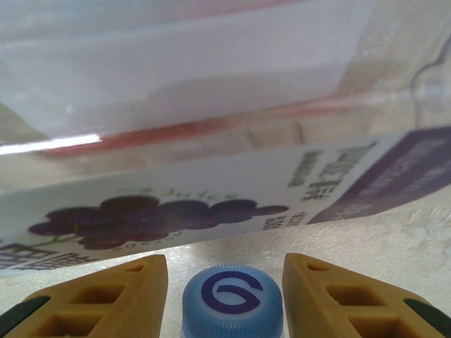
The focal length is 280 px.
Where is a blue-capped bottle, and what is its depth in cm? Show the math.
Position in the image: (230, 301)
Edge pixels: (182, 301), (281, 301)
Span in pixels = 281 - 182 = 99 px
True span ~ 3.1 cm
Depth = focal length * true span / span in pixels = 280 * 3.1 / 99 = 8.8 cm
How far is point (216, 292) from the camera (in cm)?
8.6
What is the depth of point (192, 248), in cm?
10.8
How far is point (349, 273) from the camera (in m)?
0.076
